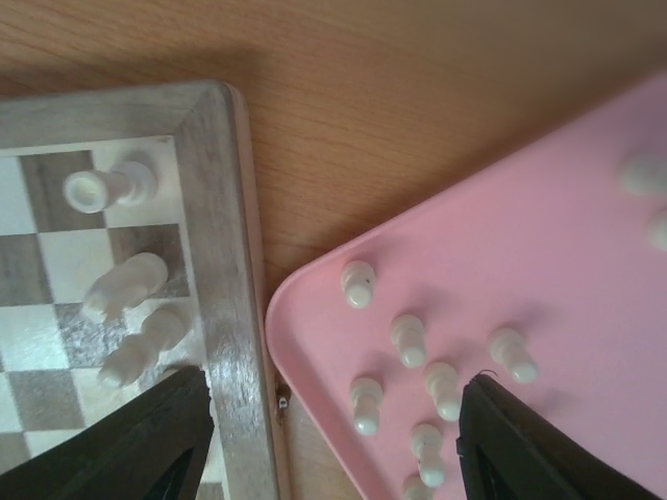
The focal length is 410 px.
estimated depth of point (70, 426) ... 18.5 centimeters
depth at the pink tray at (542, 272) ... 17.9 centimeters
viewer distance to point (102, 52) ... 17.0 centimeters
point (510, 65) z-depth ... 16.2 centimeters
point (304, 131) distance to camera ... 17.3 centimeters
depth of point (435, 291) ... 18.4 centimeters
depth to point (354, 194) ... 17.8 centimeters
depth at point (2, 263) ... 16.7 centimeters
